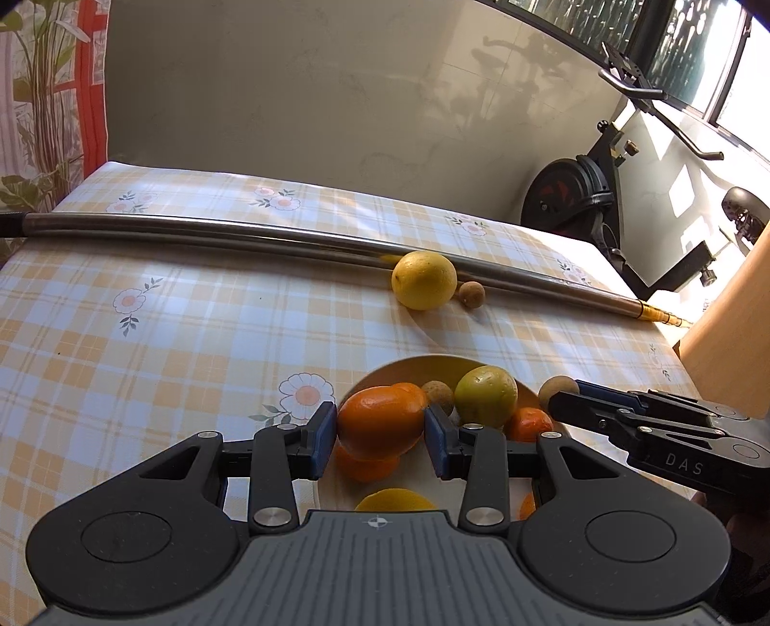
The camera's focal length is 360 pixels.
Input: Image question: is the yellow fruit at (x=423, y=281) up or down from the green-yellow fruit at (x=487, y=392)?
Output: up
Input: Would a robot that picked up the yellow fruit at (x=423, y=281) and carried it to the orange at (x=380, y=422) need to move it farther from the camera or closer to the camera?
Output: closer
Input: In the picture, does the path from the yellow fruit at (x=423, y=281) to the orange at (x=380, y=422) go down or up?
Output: down
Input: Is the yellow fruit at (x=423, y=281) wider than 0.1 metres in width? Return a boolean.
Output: false
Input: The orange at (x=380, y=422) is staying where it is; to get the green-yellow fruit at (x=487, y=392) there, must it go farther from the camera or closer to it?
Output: closer
